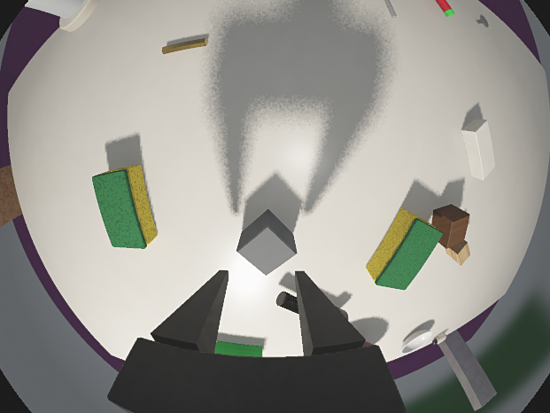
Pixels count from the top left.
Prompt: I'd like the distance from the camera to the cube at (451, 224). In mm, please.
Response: 172 mm

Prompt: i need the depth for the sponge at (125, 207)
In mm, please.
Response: 164 mm

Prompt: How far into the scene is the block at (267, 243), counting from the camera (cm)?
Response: 17.1 cm

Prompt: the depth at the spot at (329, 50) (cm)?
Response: 14.5 cm

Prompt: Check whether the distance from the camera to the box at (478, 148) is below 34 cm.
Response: Yes

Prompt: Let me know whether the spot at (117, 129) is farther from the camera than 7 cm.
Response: Yes

